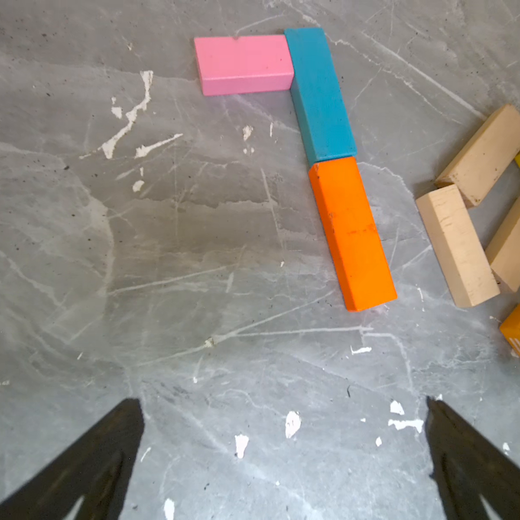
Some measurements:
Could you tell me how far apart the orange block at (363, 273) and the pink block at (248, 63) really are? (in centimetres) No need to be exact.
14cm
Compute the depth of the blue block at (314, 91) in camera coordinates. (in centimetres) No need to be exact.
19cm
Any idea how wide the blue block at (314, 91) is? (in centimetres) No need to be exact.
3cm
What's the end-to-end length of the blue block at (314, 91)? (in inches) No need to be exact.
4in
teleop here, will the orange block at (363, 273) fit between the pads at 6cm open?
yes
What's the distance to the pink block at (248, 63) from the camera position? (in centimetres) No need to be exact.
18cm
